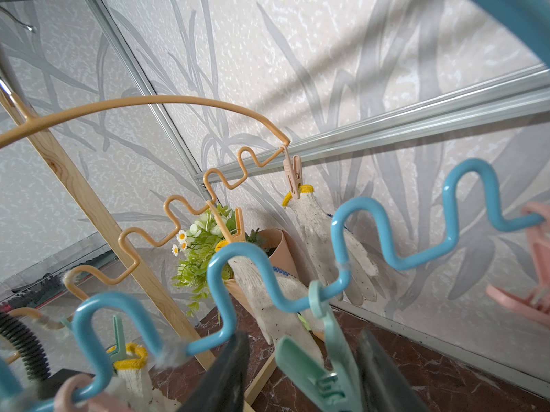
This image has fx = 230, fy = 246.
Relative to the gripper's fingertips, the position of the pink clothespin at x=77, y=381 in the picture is lower.
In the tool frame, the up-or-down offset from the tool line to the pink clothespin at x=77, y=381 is 6 cm down.
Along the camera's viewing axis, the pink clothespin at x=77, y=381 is 14 cm out.
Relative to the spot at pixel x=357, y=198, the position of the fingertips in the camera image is lower.
